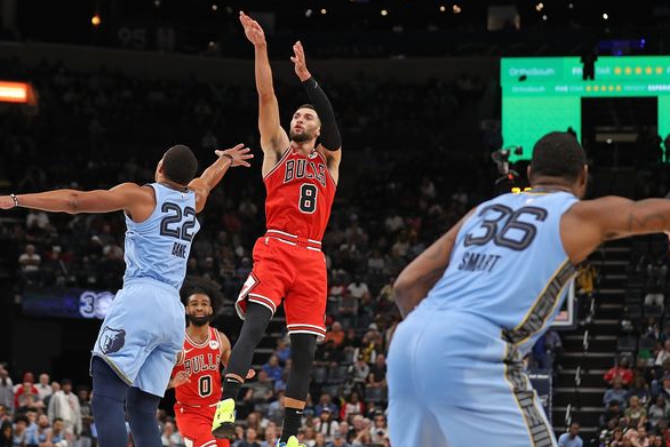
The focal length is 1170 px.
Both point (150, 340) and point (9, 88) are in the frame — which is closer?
point (150, 340)

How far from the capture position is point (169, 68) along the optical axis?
37356 mm

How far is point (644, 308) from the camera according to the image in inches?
973

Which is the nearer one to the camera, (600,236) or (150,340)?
(600,236)

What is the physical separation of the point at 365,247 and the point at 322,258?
61.4 ft

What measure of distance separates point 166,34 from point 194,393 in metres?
28.7

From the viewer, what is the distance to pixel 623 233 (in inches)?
187

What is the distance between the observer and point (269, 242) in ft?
29.7

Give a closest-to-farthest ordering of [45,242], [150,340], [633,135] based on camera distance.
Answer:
[150,340] < [45,242] < [633,135]

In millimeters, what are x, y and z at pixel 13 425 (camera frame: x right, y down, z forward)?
(-5442, 3424, 19707)

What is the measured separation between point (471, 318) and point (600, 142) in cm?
2856

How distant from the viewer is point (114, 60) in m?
37.0

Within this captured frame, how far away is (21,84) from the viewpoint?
34210 millimetres

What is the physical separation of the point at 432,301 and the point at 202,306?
17.3ft

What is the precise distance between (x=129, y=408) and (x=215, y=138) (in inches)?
1039

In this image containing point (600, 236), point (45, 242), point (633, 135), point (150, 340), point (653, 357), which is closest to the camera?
point (600, 236)

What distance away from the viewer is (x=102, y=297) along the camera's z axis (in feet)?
81.9

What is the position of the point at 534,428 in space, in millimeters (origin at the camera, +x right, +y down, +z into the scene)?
(798, 819, 4745)

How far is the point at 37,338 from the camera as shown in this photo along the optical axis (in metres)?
25.4

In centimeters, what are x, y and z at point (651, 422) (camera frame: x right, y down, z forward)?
(534, 336, 2013)

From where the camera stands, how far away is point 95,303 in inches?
984

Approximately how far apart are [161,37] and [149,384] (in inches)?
1186

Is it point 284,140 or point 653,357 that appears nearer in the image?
point 284,140
